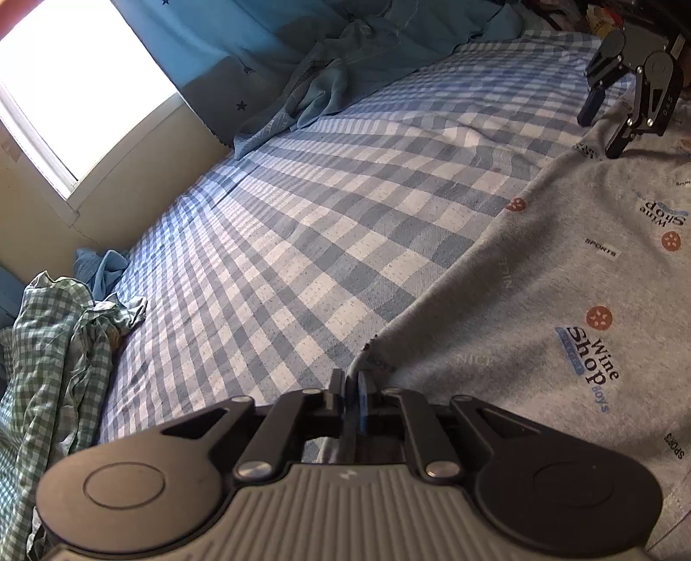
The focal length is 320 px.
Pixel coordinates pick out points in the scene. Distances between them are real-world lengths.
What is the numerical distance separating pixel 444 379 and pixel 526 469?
108mm

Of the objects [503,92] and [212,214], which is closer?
[503,92]

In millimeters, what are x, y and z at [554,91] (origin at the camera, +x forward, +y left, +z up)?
(322, -297, 300)

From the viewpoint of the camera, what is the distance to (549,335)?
0.148m

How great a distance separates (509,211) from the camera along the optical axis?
207mm

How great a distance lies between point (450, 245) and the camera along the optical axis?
0.242 meters

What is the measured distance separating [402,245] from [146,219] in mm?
907

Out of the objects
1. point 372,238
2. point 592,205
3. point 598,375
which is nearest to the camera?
point 598,375

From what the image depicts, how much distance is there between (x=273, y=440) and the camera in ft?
0.222

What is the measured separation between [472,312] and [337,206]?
0.230 metres

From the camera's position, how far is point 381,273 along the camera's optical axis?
0.260 m

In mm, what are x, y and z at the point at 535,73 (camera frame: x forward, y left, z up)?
(382, -319, 387)

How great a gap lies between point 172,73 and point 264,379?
0.958 metres

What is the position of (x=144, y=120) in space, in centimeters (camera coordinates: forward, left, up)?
(70.2, 61.5, 53.1)

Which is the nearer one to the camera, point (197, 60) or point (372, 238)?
point (372, 238)

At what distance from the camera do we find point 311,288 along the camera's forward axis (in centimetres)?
29.2

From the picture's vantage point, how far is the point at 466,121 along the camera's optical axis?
0.362 m

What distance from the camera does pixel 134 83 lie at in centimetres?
64.6

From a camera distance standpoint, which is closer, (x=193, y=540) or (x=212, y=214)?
(x=193, y=540)

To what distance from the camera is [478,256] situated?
0.186 meters

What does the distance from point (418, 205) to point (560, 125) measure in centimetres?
21.4

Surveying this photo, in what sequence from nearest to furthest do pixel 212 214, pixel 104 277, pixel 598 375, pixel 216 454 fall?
pixel 216 454 < pixel 598 375 < pixel 212 214 < pixel 104 277

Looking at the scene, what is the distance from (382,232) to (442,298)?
0.131m
